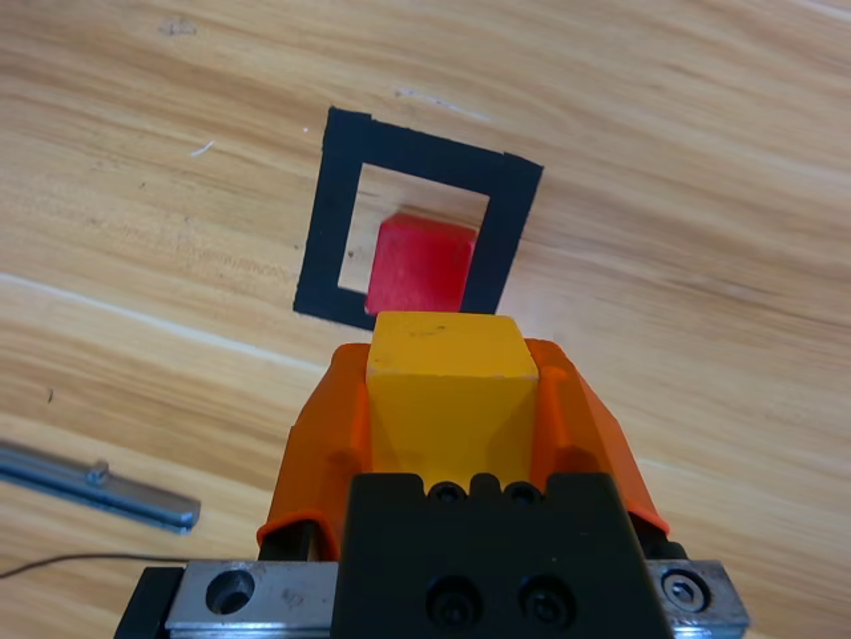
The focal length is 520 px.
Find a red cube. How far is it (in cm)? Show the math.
Position in the image: (423, 256)
Endpoints: (374, 260), (466, 279)
Size in pixels = √((466 - 374)² + (279 - 260)²) = 94 px
Actual size ≈ 3.9 cm
Distance from the camera = focal length · actual size / size in pixels = 520 · 3.9 / 94 = 21.6 cm
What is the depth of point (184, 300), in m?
0.282
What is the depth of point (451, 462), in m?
0.129
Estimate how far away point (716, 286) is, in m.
0.248
